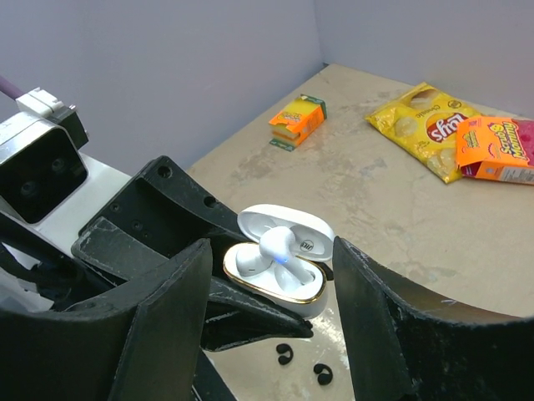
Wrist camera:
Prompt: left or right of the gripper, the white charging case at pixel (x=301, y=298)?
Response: right

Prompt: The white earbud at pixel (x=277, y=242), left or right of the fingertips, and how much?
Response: right: 0.3 centimetres

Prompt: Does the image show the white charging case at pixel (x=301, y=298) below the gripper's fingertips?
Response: yes

